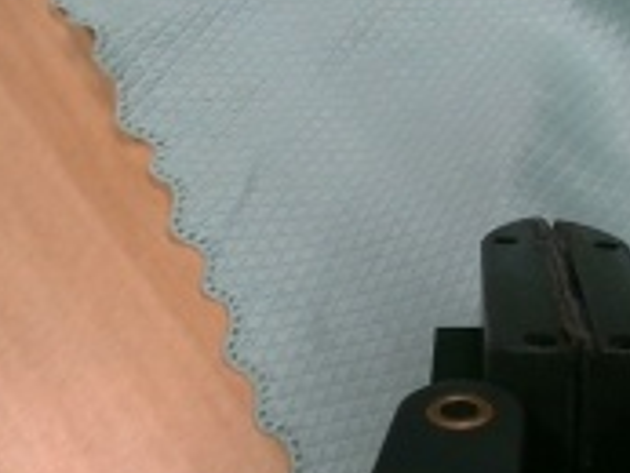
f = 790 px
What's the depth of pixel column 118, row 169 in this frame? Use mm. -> In this image, the depth of pixel column 118, row 169 is roughly 169 mm.
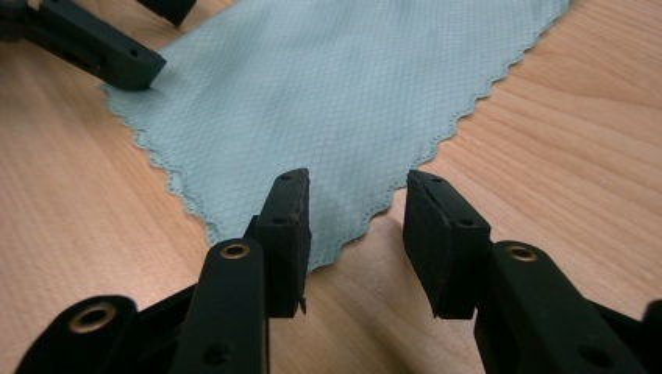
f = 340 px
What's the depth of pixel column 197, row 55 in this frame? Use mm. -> In this image, the depth of pixel column 197, row 55 is roughly 158 mm.
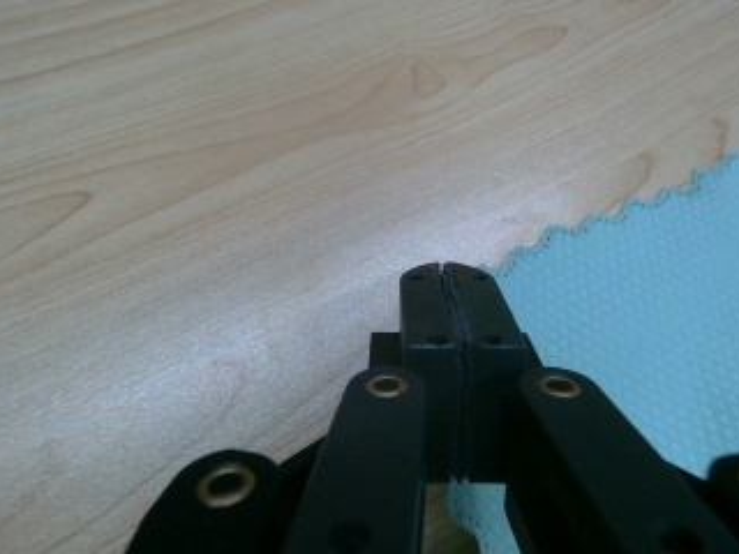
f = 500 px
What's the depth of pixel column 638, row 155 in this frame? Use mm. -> In this image, the depth of pixel column 638, row 155 is roughly 152 mm.
